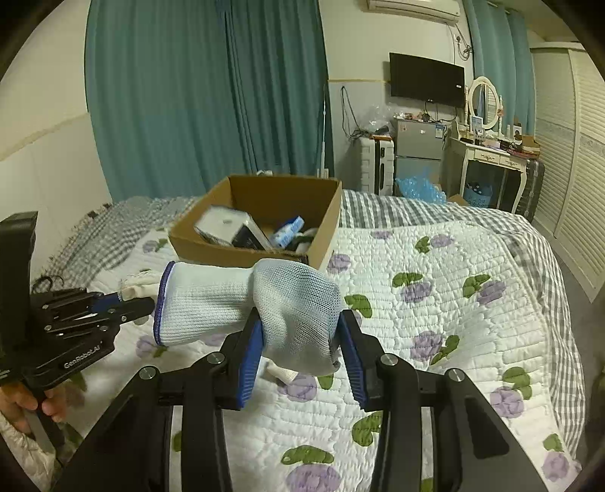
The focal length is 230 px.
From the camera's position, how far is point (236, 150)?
2029 mm

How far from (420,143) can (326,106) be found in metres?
0.901

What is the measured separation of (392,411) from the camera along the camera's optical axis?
50mm

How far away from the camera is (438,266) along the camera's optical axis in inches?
12.54

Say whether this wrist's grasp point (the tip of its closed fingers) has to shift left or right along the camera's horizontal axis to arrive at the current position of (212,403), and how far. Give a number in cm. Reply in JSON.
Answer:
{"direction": "left", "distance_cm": 2.7}

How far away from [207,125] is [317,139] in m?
1.021

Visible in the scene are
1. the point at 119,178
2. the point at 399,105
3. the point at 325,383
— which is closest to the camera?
the point at 325,383

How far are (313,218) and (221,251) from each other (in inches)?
7.95

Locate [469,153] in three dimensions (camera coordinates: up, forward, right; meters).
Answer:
(0.788, 1.350, 1.313)

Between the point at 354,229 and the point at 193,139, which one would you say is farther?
the point at 193,139

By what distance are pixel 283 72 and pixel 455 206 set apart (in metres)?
1.993

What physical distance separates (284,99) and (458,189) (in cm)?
176.2

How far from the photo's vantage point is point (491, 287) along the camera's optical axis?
0.767 ft

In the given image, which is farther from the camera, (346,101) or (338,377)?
(346,101)

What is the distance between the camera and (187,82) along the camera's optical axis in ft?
3.855

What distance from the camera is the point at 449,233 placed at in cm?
36.5

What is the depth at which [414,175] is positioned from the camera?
1.621m

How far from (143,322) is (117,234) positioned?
0.390m

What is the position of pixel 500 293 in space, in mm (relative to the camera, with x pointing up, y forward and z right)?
(-51, 214, 254)

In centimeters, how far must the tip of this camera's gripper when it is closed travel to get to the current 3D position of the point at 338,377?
15.2

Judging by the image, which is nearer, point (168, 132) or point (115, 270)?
point (115, 270)

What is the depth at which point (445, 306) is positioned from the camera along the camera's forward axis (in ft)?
0.876

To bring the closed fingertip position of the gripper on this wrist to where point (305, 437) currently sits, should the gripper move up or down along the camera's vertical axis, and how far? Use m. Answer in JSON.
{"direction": "down", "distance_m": 0.150}

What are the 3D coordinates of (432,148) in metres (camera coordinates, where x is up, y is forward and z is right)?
(0.822, 1.477, 1.014)

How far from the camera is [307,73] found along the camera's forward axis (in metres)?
1.647

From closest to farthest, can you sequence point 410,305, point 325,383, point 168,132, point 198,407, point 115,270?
point 198,407 < point 325,383 < point 410,305 < point 115,270 < point 168,132

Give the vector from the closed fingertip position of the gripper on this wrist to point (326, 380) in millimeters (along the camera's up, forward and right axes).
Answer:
(-105, 103, 26)
